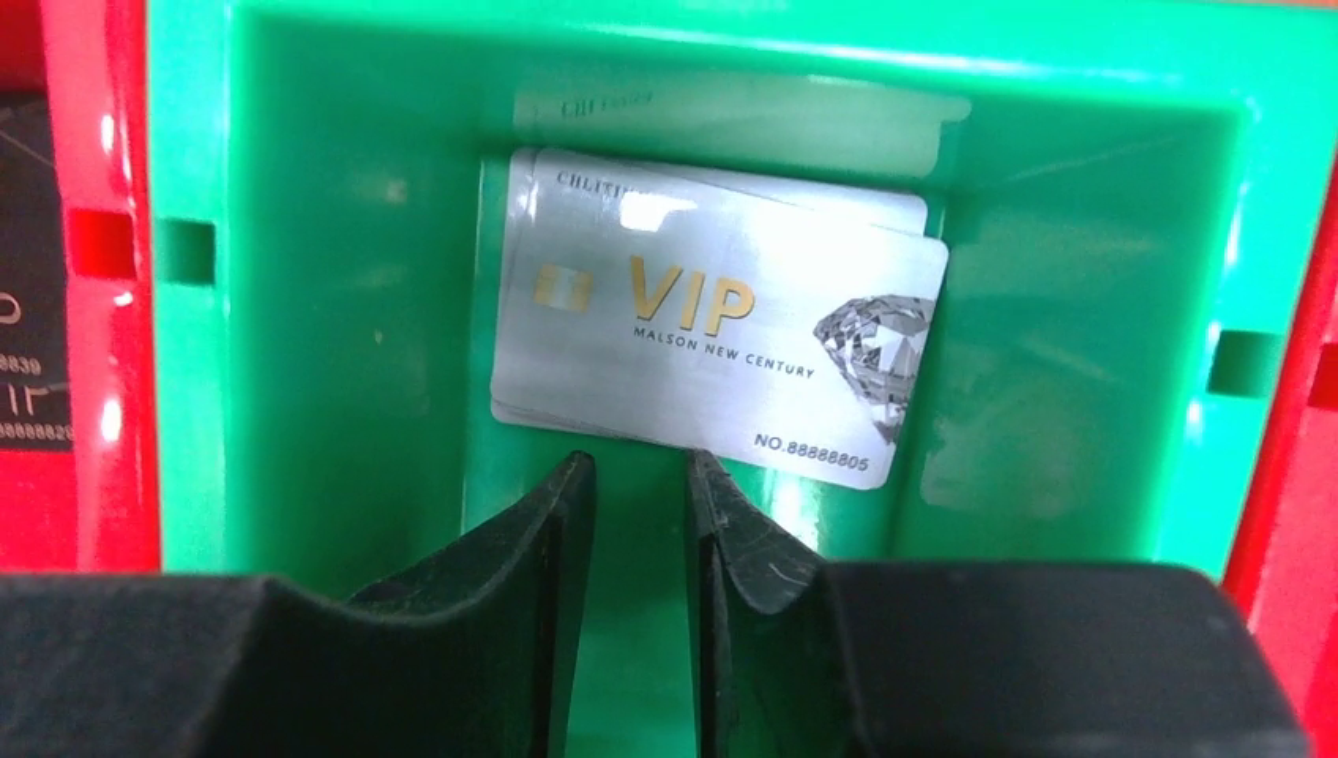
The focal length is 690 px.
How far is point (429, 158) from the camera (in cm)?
11.7
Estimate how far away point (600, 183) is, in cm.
13.8
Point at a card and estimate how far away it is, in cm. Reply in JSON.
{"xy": [717, 315], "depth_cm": 14.3}
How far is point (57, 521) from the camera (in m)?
0.16
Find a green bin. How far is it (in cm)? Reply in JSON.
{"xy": [1108, 133], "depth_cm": 7.9}
